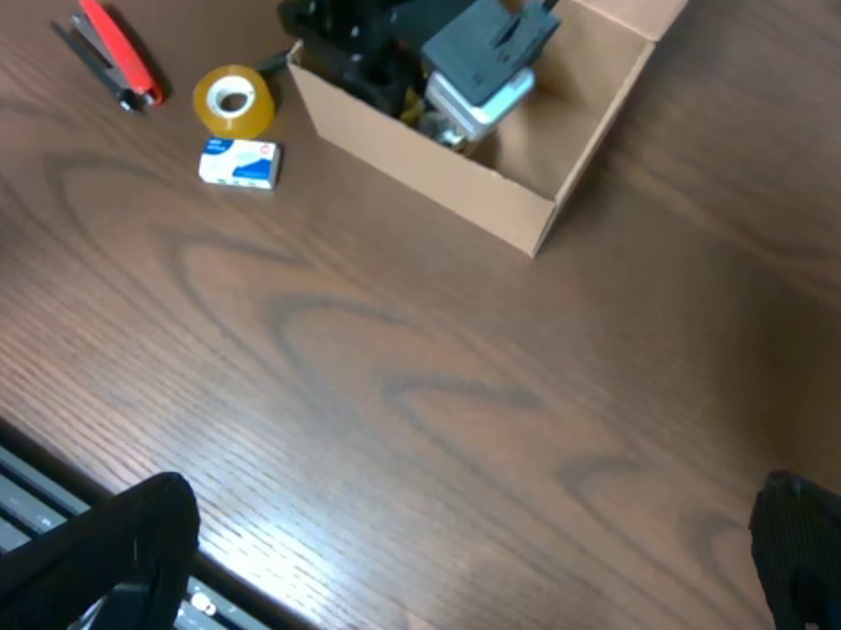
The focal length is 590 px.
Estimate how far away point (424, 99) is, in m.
0.39
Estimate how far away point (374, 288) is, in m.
0.42
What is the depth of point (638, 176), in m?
0.46
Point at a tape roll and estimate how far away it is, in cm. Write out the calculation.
Location: (232, 101)
Edges: (206, 75), (261, 129)
Size in the image = sqrt((261 - 206)^2 + (129 - 75)^2) = 77 px
Real size ≈ 5.7 cm
Distance from the camera = focal length * real size / size in the image = 590 * 5.7 / 77 = 43.7 cm
